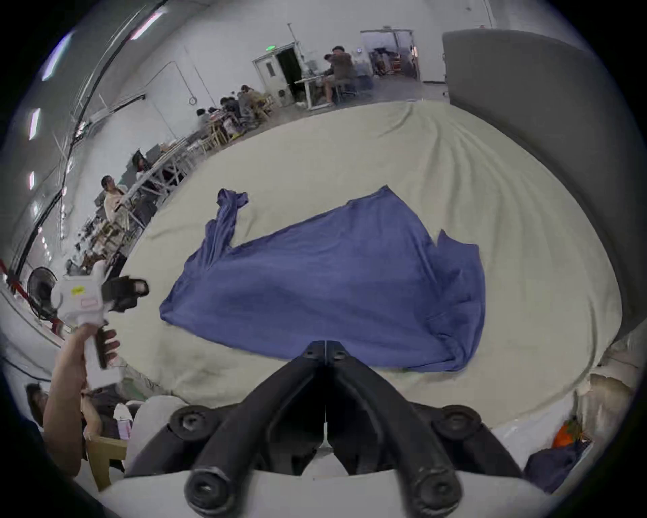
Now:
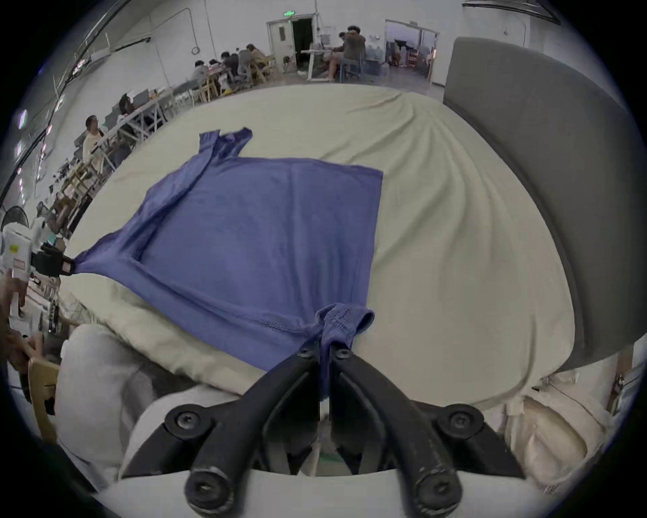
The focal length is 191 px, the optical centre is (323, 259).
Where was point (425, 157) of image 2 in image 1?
[471, 173]
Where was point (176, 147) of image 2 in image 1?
[209, 201]
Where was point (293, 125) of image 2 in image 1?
[332, 162]
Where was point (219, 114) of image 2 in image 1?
[243, 161]
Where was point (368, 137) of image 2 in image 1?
[413, 163]
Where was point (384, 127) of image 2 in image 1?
[420, 148]
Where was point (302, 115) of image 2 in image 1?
[335, 149]
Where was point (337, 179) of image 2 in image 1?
[409, 217]
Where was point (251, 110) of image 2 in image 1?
[277, 152]
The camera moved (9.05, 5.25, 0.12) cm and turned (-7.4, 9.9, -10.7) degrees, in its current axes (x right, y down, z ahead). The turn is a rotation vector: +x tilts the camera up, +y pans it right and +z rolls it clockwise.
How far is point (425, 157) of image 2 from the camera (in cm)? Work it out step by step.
In image 1: (471, 173)
Lens distortion: too large to triangulate
Estimated depth ≈ 38.0 cm
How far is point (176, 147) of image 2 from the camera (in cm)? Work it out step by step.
In image 1: (209, 201)
Lens distortion: too large to triangulate
Estimated depth ≈ 52.2 cm
